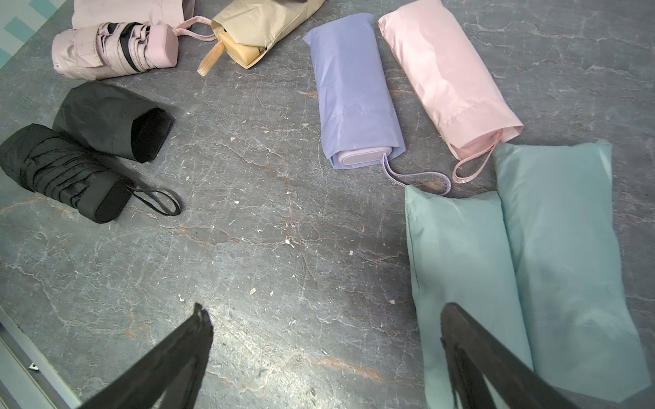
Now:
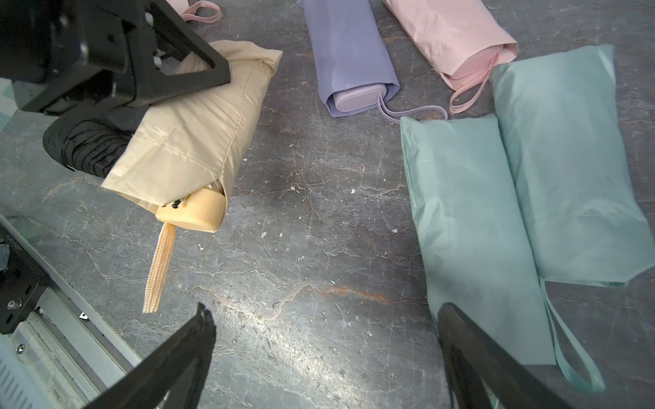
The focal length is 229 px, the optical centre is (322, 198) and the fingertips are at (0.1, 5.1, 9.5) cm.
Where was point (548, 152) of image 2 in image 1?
[550, 250]
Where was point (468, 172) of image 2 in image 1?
[472, 259]
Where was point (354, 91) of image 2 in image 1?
[359, 151]
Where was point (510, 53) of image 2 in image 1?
[514, 130]
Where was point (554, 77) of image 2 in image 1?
[557, 170]
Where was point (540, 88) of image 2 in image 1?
[544, 179]
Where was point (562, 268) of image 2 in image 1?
[560, 377]
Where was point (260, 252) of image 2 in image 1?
[247, 311]
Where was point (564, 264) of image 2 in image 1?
[562, 374]
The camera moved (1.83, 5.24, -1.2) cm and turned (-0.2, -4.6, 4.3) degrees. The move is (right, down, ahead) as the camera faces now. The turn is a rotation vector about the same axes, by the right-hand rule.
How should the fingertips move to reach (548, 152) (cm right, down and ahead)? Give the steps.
Same point in image 1: (550, 250)
Lens distortion: small, but non-square pixels can throw off triangulation
Estimated depth ≈ 16.4 cm
Right of the camera ≈ 16.3 cm
Down from the camera ≈ -3.0 cm
From the fingertips = (right, down, depth) − fingertips = (16.3, -3.0, 16.4) − (0.1, 5.1, 9.5) = (16.2, -8.1, 6.9) cm
If I closed now, would that point be between the fingertips? no
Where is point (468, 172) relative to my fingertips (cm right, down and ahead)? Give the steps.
Same point in image 1: (472, 259)
Lens distortion: small
Corrected for the turn = (472, 259) rotated by (0.2, 4.6, -4.3) degrees = (504, 249)
Parallax in y = 249 − 172 = 77 px
Pixels from centre = 249 − 198 = 51 px
Depth = (focal length × move down − pixels from centre × move ahead) ÷ parallax = (229 × 5.24 − 51 × (-1.2)) ÷ 77 = (1199.96 − (-61.2)) ÷ 77 = 1261.16 ÷ 77 = 16.4 cm
Right of the camera ≈ 10.5 cm
Down from the camera ≈ -1.7 cm
From the fingertips = (right, down, depth) − fingertips = (10.5, -1.7, 16.4) − (0.1, 5.1, 9.5) = (10.4, -6.8, 6.9) cm
If I closed now, would that point be between the fingertips? no
